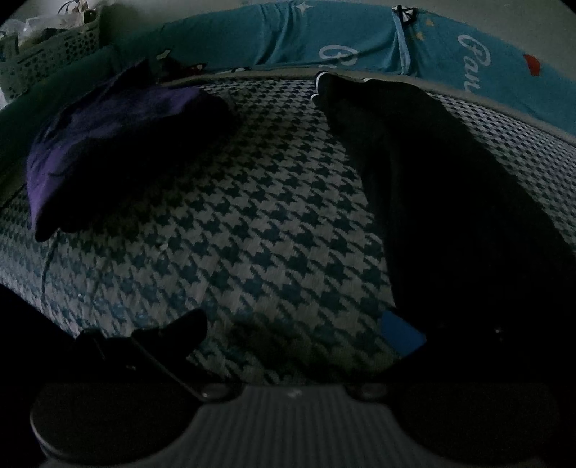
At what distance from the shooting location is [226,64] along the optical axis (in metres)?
0.467

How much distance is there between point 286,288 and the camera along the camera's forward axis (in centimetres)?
16.5

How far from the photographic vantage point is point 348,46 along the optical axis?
0.413 metres

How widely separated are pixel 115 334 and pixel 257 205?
0.494 ft

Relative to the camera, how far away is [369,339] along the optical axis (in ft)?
0.468

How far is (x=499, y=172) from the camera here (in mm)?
219

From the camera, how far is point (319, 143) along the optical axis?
11.02 inches

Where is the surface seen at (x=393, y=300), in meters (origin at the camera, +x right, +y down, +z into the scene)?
(0.062, 0.033, 0.156)

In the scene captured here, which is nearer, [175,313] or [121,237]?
[175,313]

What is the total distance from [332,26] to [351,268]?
50.4 cm

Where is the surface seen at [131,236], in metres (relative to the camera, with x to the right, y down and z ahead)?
(-0.138, -0.009, 0.197)

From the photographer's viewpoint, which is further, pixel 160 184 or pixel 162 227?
pixel 160 184

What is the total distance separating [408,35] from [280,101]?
0.310 m

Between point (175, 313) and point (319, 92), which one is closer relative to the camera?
point (175, 313)

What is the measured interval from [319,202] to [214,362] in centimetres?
14.4

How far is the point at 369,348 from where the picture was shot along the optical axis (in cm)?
14.0

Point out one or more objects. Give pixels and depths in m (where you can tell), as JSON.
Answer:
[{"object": "black garment", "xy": [449, 201], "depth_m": 0.187}, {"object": "woven houndstooth bedcover", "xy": [251, 223], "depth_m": 0.202}, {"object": "perforated basket", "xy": [47, 61]}, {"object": "rumpled purple cloth", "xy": [107, 143], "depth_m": 0.191}]

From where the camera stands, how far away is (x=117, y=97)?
27.0cm
